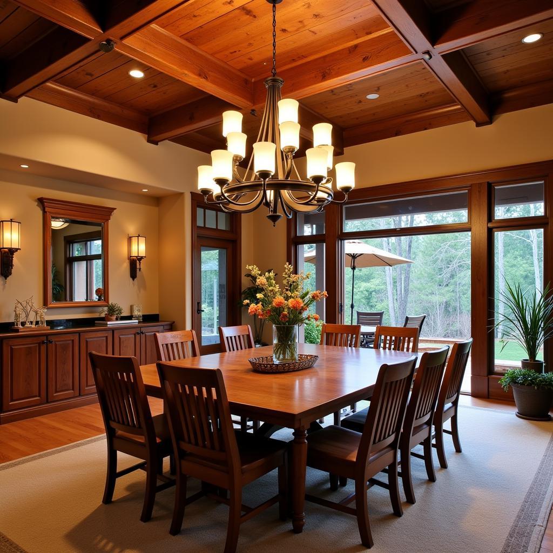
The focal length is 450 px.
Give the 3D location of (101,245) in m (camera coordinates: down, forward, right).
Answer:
(-0.37, 5.40, -2.10)

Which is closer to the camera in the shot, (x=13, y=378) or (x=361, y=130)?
(x=13, y=378)

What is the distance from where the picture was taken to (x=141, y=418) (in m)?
2.35

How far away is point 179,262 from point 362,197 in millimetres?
2531

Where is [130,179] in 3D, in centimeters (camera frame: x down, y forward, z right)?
(-111, 517, -168)

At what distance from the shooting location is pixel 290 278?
119 inches

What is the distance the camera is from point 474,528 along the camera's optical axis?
7.59 feet

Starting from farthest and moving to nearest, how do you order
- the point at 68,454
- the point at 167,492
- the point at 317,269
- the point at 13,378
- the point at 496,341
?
the point at 317,269
the point at 496,341
the point at 13,378
the point at 68,454
the point at 167,492

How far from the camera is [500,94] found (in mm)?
4820

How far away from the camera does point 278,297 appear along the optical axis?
9.55 ft

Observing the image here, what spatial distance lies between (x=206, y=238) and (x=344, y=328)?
2.83 meters

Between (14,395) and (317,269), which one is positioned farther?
(317,269)

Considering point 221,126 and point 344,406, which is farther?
point 221,126

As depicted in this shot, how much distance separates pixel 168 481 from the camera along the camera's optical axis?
2.86 meters

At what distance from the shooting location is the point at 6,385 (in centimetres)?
418

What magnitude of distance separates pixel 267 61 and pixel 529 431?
12.9 ft

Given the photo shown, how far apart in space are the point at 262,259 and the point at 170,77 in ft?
10.5

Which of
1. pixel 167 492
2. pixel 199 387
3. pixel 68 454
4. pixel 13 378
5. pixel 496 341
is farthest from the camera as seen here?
pixel 496 341

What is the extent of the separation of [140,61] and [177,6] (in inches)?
41.5

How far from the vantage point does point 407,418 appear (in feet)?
8.32

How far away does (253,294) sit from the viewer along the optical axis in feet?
21.4

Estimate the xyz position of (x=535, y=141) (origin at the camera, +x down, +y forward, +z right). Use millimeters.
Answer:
(-1410, 4707, 2715)

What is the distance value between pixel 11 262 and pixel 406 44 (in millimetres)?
4127
